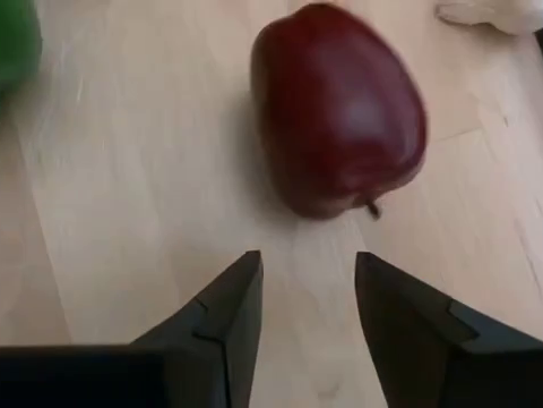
From the camera, how far is the dark red apple at pixel <338, 108> in mm? Roughly is fine. Don't use digits.

one hundred twenty-eight millimetres

Measure the straight-line distance from the dark red apple at pixel <338, 108> to the surface at <203, 306>. (in mm) Roughly is fine. Don't use digits.

eighty-six millimetres

What distance is the surface at <203, 306> from the camera at in mm? Roughly is fine. Don't use digits.

seventy-one millimetres

Camera distance of the surface at <359, 155> in mm? Roughly is fine. Don't use digits.

one hundred twenty-eight millimetres

Between the surface at <345, 164> and the surface at <526, 272>, how far is it in mm? Roughly is fine. Don't use digits.

one hundred fifty-two millimetres

What is the distance between the camera and the surface at <28, 286> in mm? Roughly is fine. Don't use digits.

one hundred fifty-three millimetres

Can you tell how far the surface at <526, 272> is from the camera in mm? Roughly is fine. Don't use digits.

two hundred six millimetres

depth from camera for the surface at <345, 164>
(in mm) Roughly is fine. Don't use digits.

one hundred twenty-eight millimetres

